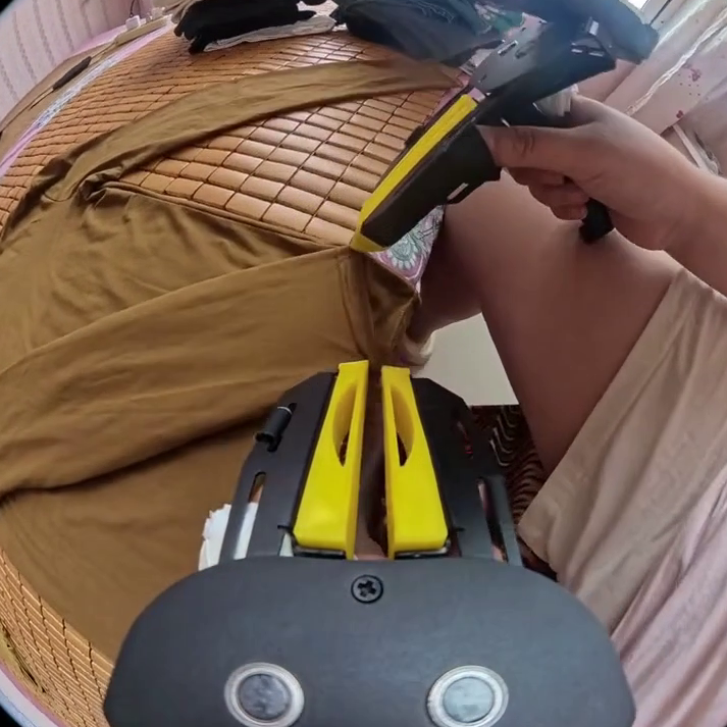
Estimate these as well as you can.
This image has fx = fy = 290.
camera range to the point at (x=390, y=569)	4.8 centimetres
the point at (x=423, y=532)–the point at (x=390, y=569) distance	1.4 centimetres
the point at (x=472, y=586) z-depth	4.3 centimetres
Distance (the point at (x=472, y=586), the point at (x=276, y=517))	4.6 centimetres
